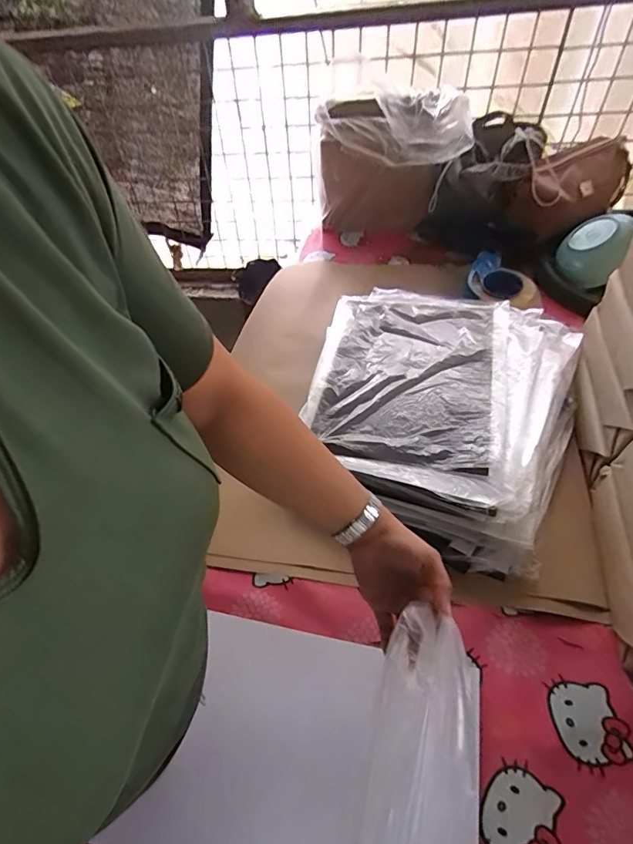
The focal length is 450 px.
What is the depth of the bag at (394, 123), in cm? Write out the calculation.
Edge pixels: (317, 123), (472, 121)
True size ≈ 32.5 cm
Size in pixels = √((472 - 317)² + (123 - 121)²) = 155 px
Distance = focal length × true size / size in pixels = 450 × 32.5 / 155 = 94.4 cm
